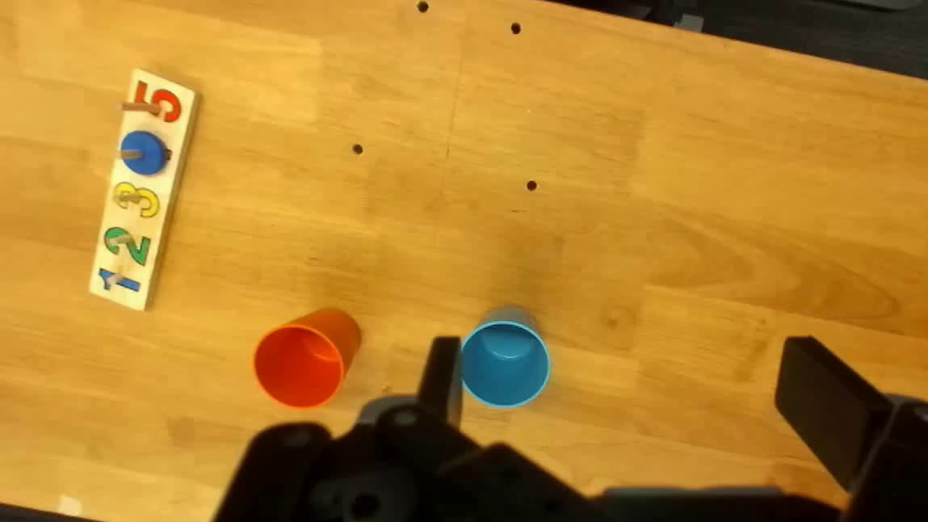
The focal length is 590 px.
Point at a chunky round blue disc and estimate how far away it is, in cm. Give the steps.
Pixel: (149, 159)
Endpoints: (143, 131), (143, 174)
Apparent span = 174 - 131 = 43 px
Physical span ~ 3.8 cm
Distance = focal length * physical span / apparent span = 590 * 3.8 / 43 = 52.1 cm
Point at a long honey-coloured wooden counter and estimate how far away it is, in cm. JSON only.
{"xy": [727, 177], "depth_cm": 52.4}
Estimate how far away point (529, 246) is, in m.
0.549
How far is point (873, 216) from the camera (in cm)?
52.5
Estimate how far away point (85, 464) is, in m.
0.637
